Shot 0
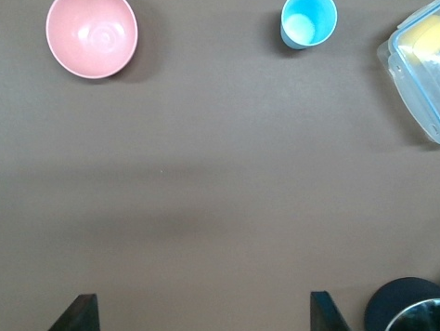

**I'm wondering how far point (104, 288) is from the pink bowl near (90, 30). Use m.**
~0.43m

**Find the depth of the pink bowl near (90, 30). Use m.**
~0.56m

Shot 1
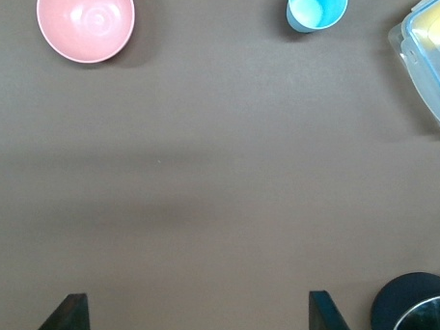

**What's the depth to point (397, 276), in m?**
~0.62m

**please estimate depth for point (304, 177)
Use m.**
~0.59m

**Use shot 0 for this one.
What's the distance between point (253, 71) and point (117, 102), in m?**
~0.23m

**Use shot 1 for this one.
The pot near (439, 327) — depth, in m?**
~0.60m

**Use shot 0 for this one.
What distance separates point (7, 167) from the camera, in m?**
~0.61m

